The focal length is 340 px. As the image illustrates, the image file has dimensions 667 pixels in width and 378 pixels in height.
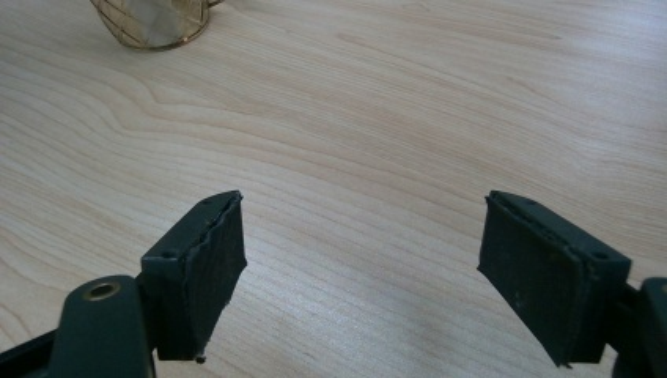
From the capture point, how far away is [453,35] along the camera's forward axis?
23.8 cm

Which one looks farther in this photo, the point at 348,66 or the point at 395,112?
the point at 348,66

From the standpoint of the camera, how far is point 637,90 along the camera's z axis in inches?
7.98

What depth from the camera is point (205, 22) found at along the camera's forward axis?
24.7 centimetres

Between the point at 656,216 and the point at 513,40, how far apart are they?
14.0cm

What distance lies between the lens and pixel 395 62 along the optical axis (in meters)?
0.22

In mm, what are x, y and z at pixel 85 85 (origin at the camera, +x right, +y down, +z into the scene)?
(-159, -66, 218)

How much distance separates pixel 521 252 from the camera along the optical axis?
0.263 ft

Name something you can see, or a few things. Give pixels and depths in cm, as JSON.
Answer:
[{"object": "cup", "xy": [153, 22], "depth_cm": 22.2}]

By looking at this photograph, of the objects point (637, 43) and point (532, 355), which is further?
point (637, 43)

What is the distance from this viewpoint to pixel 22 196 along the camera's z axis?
172 millimetres

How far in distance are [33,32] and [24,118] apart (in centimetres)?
9.9

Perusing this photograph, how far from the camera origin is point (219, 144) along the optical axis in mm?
188

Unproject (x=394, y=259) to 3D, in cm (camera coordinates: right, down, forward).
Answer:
(2.7, 3.1, 14.9)

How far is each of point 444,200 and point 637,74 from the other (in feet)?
0.53

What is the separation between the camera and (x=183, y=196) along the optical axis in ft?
0.56

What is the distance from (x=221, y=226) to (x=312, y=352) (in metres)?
0.07

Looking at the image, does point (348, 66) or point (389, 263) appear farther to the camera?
point (348, 66)
